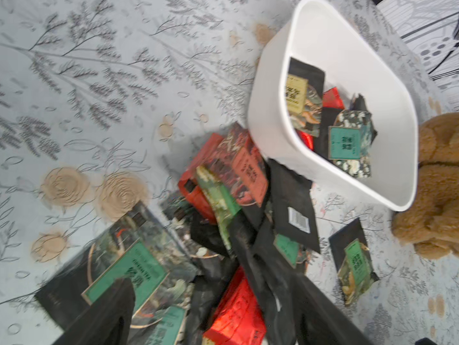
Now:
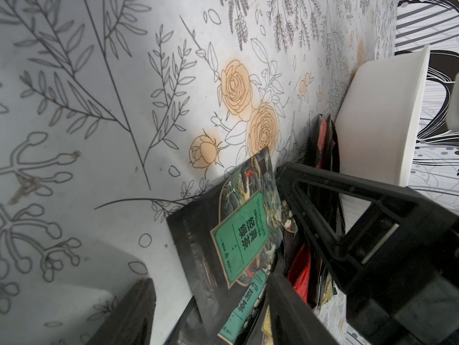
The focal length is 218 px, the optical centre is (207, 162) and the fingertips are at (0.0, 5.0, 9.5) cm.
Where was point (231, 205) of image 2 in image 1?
[103, 265]
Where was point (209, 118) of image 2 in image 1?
[42, 223]
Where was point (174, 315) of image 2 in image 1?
out of view
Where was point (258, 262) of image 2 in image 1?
[155, 302]
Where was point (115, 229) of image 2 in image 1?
out of view
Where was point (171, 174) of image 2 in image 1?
[20, 277]
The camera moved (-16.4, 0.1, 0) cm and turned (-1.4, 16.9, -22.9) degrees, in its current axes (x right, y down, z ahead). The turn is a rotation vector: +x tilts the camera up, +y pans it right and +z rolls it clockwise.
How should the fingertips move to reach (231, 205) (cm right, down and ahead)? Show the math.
Match in image 1: (103, 265)
Lens distortion: small
Corrected for the turn = (103, 265) rotated by (1.4, -16.9, 22.9) degrees = (-32, 209)
Disparity in x = -32 − 231 = -263 px
Pixels from centre = -32 − 207 = -239 px
Depth = (focal length × move right − pixels from centre × move ahead) / disparity = (218 × (-16.4) − (-239) × 0) / (-263) = (-3575.2 − 0) / (-263) = -3575.2 / (-263) = 13.6 cm
Right of the camera ≈ 1.5 cm
Down from the camera ≈ 2.5 cm
Offset = (right, down, depth) − fingertips = (1.5, 2.5, 13.6) − (0.0, 5.0, 9.5) = (1.5, -2.5, 4.1) cm
Would the fingertips close on that exact spot? no
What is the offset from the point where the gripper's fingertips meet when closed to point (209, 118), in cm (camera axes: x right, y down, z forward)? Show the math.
Match in image 1: (42, 223)
Lens distortion: small
Corrected for the turn = (42, 223) rotated by (1.4, -16.9, 22.9) degrees = (-107, 129)
Disparity in x = -107 − 209 = -316 px
Pixels from centre = -107 − 207 = -314 px
Depth = (focal length × move right − pixels from centre × move ahead) / disparity = (218 × (-16.4) − (-314) × 0) / (-316) = (-3575.2 − 0) / (-316) = -3575.2 / (-316) = 11.3 cm
Right of the camera = (x − centre x) × depth / focal length = (209 − 207) × 11.3 / 218 = 0.1 cm
Down from the camera = (y − centre y) × depth / focal length = (118 − 162) × 11.3 / 218 = -2.3 cm
Offset = (right, down, depth) − fingertips = (0.1, -2.3, 11.3) − (0.0, 5.0, 9.5) = (0.1, -7.3, 1.8) cm
Would the fingertips close on that exact spot? no
